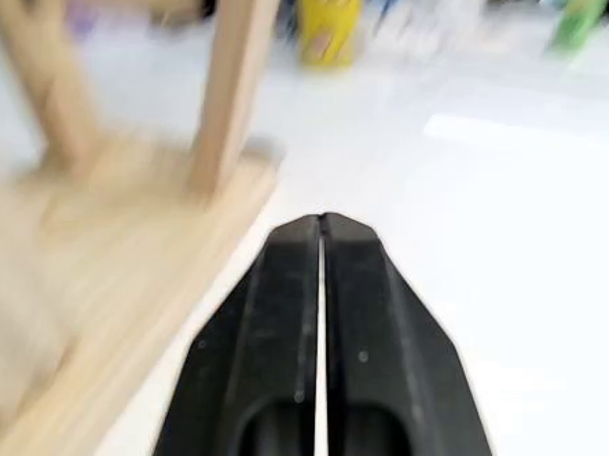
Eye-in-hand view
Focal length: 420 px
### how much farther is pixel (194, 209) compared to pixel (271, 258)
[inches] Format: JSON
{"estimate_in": 7.6}

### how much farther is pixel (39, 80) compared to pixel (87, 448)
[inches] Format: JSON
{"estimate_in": 3.5}

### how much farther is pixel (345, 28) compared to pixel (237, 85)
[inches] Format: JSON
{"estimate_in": 11.1}

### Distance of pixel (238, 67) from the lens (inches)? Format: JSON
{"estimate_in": 8.5}

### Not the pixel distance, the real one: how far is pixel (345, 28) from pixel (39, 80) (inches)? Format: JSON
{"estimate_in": 14.5}

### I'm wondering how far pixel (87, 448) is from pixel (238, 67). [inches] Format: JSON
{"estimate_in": 7.1}

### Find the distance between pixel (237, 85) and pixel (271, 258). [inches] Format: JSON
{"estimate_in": 6.8}

